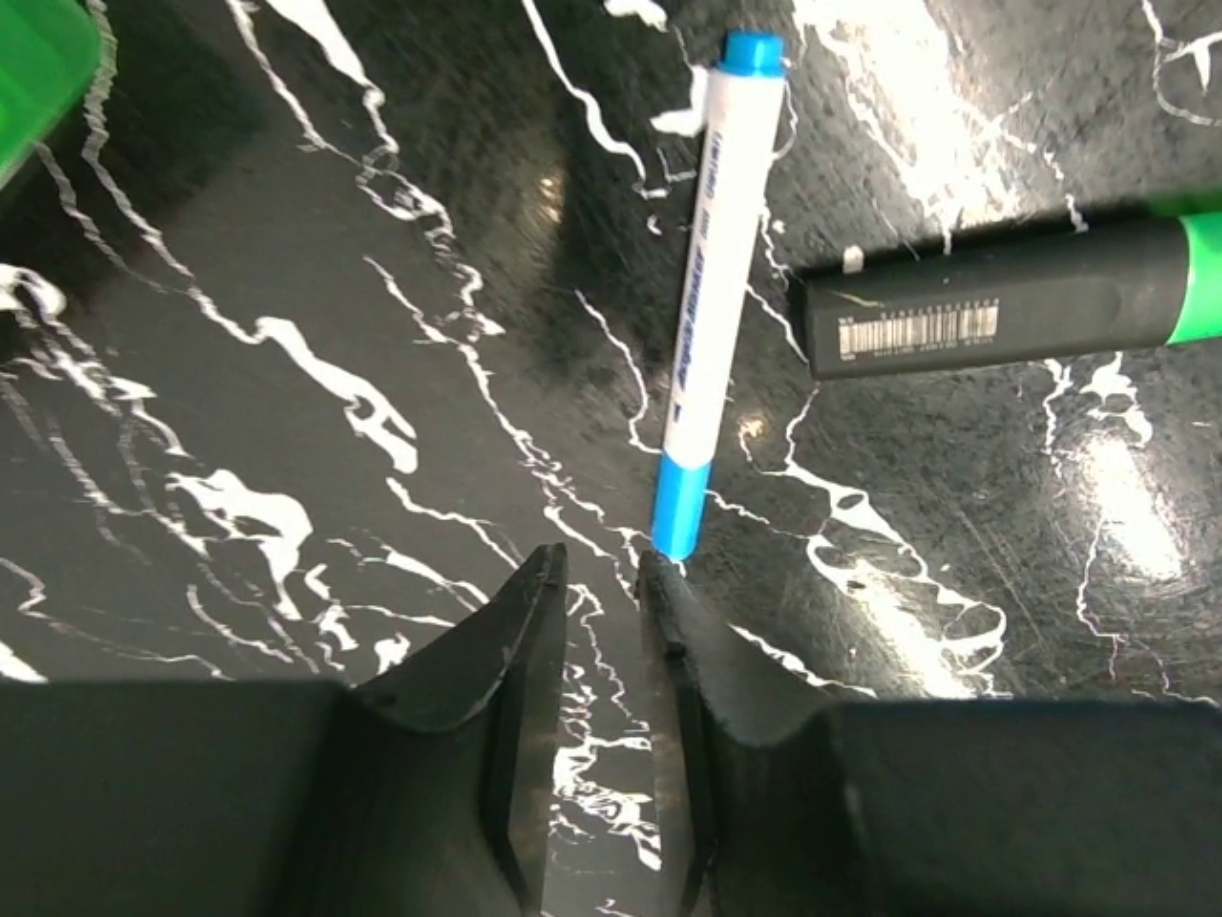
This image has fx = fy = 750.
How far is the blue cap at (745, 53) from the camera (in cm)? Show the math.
Physical size ≈ 1.1 cm
Endpoints: (725, 52), (782, 55)
Size in pixels = √((782 − 725)² + (55 − 52)²) = 57 px
Distance from the camera = focal length × physical size ÷ size in pixels = 750 × 1.1 ÷ 57 = 14.5 cm
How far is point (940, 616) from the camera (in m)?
0.22
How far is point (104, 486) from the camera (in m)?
0.21
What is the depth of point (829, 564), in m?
0.21
